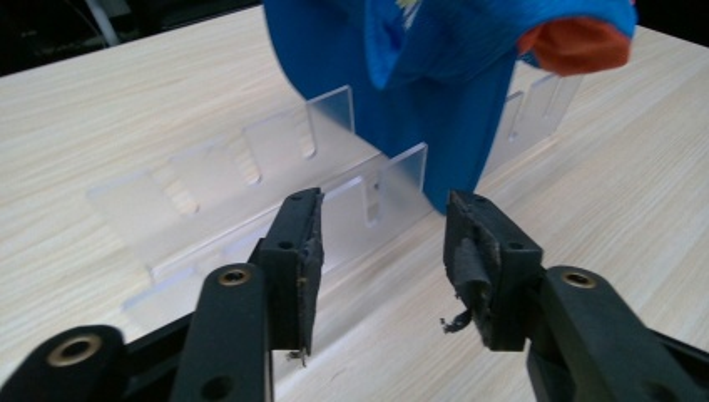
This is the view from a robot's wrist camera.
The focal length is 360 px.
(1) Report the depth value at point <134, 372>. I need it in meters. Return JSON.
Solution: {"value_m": 0.061}
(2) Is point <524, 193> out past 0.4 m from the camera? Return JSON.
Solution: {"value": false}
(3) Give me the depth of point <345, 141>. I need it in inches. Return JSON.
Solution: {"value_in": 9.3}
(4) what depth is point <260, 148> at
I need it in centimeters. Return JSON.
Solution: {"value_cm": 19.9}
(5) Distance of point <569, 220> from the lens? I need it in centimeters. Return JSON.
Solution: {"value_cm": 22.9}
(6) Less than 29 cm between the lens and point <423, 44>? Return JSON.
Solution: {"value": true}
